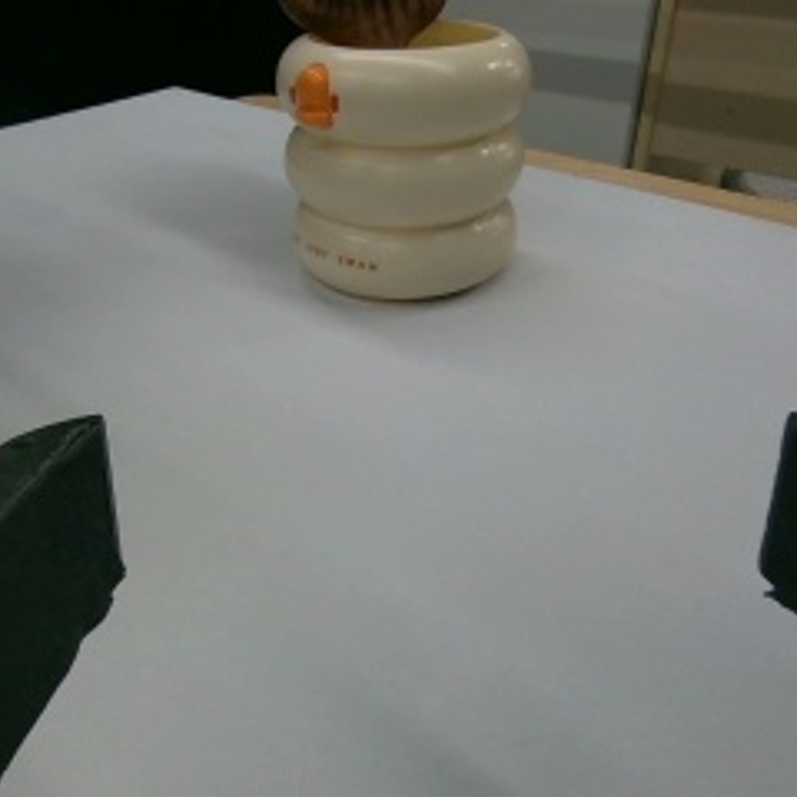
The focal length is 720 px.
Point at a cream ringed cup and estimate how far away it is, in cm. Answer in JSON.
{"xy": [406, 157], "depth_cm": 27.5}
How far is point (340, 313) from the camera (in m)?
0.305
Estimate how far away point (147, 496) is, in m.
0.215
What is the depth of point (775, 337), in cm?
28.4
